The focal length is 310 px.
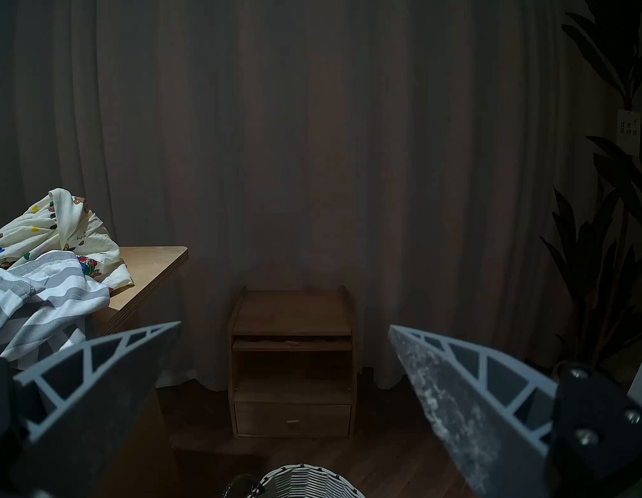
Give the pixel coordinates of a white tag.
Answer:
(630, 132)

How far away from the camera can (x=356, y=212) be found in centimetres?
107.7

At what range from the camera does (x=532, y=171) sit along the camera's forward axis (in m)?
1.019

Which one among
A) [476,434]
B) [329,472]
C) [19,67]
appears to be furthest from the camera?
[19,67]

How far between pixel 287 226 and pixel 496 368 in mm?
1022

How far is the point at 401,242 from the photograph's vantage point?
1.080m

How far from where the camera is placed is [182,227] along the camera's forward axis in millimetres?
1026

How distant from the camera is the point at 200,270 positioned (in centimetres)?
108.0

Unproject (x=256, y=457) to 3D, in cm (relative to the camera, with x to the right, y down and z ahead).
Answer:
(-19.5, 66.1, 91.0)

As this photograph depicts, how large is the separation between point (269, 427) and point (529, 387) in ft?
3.535

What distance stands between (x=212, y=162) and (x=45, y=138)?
0.612 m

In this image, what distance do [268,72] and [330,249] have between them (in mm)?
627

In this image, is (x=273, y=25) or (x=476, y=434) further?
(x=273, y=25)

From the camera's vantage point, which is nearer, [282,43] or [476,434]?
[476,434]

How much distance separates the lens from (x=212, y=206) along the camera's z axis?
101.7cm

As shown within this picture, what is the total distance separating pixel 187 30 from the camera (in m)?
0.839

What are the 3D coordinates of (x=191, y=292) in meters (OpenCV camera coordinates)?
(-0.479, 0.166, 1.104)

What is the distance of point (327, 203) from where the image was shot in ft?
3.490
